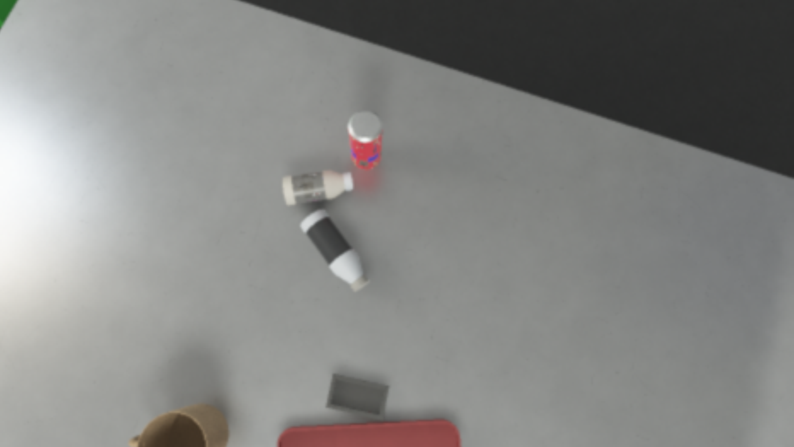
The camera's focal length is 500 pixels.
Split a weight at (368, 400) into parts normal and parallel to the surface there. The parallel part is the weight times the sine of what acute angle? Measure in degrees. 1 deg
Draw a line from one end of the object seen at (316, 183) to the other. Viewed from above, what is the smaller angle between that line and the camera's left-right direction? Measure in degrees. 10 deg
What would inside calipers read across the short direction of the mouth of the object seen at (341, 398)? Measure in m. 0.038 meters
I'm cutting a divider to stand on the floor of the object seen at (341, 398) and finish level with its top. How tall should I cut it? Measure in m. 0.008 meters
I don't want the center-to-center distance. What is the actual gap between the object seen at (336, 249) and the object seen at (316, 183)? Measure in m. 0.020 meters
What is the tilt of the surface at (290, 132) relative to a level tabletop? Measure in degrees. 0 deg
